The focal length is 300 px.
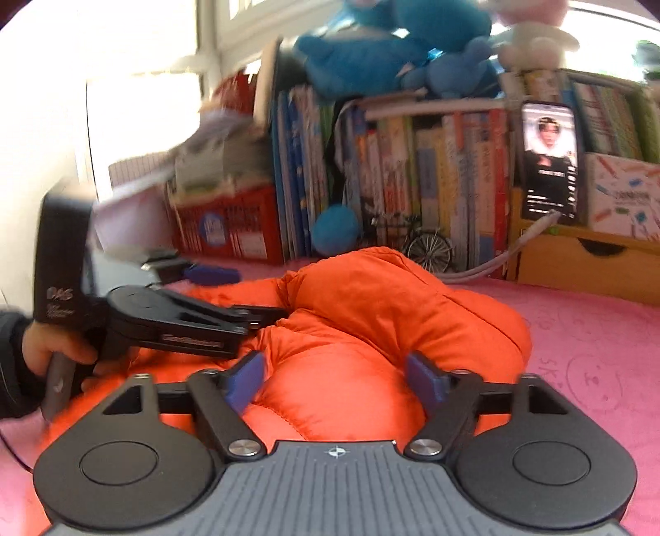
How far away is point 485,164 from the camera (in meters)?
0.338

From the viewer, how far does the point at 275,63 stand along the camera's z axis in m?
0.386

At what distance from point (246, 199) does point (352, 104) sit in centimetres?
23.8

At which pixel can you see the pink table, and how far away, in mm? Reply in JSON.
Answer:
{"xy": [586, 330], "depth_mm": 236}

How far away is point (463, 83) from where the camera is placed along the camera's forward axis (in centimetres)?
31.6

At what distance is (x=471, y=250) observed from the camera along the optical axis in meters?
0.393

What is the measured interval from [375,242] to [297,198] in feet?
0.471

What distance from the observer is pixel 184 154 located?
53.1cm

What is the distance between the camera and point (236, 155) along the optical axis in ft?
1.452

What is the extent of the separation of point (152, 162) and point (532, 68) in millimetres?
787

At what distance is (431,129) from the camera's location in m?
0.366

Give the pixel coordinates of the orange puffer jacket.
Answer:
(355, 330)

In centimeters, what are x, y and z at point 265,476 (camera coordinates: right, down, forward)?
(-1.3, 3.5, 4.8)

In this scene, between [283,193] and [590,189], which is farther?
[283,193]

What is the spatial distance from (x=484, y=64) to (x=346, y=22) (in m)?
0.238

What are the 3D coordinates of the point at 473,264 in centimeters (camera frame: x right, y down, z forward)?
(19.0, -2.8, 39.7)

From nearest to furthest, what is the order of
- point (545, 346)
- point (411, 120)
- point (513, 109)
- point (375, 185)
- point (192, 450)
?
point (192, 450) → point (545, 346) → point (513, 109) → point (411, 120) → point (375, 185)

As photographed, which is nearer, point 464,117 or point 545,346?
point 545,346

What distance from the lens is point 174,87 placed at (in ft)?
2.039
